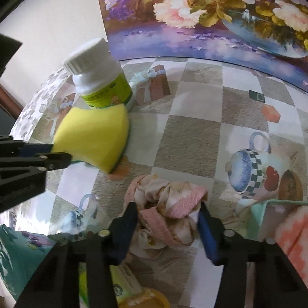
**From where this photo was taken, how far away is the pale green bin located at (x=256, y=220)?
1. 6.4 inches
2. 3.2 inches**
2

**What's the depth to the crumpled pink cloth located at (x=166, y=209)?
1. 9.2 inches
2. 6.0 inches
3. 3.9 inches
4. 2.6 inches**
3

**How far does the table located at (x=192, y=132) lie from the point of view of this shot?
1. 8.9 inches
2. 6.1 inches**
2

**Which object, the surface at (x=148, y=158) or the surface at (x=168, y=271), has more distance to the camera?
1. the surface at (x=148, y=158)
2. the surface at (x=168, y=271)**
1

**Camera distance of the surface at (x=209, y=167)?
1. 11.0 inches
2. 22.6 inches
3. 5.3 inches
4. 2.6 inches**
3

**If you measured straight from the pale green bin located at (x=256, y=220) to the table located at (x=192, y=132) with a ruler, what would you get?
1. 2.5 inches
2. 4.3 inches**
2

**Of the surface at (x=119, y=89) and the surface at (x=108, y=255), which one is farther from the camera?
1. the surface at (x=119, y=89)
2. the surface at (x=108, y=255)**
1

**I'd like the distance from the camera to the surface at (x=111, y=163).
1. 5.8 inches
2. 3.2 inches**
1

